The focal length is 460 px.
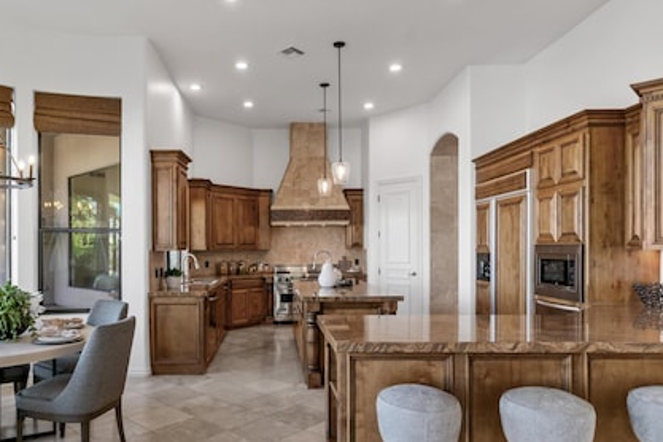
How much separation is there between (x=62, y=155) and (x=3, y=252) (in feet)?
3.92

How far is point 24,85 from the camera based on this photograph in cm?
436

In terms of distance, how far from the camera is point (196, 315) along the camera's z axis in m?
4.70

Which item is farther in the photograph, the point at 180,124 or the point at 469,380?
the point at 180,124

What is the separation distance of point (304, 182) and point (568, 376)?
5.87m

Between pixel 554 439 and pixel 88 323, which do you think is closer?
pixel 554 439

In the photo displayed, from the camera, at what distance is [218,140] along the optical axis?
780cm

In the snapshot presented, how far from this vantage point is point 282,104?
705cm

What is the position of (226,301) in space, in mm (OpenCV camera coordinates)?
(-1703, 1291, 7152)

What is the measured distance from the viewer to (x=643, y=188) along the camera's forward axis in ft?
11.7

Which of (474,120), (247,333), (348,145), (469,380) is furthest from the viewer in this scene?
(348,145)

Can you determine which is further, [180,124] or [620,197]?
[180,124]

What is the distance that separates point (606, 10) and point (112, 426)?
5.47 m

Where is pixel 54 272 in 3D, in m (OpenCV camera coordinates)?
(-2.97, 0.55, 4.55)

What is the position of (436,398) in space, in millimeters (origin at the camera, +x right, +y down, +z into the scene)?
(472, 823, 2163)

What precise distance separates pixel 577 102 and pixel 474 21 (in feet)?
4.18

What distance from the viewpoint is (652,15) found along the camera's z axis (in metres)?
4.12

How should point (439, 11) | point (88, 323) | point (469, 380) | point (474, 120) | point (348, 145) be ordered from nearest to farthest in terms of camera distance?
point (469, 380) < point (88, 323) < point (439, 11) < point (474, 120) < point (348, 145)

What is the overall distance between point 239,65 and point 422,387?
14.8 ft

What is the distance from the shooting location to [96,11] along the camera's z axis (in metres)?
4.17

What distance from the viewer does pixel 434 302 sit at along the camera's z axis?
269 inches

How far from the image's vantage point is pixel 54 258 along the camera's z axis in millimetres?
4551

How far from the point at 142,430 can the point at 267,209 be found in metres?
5.31
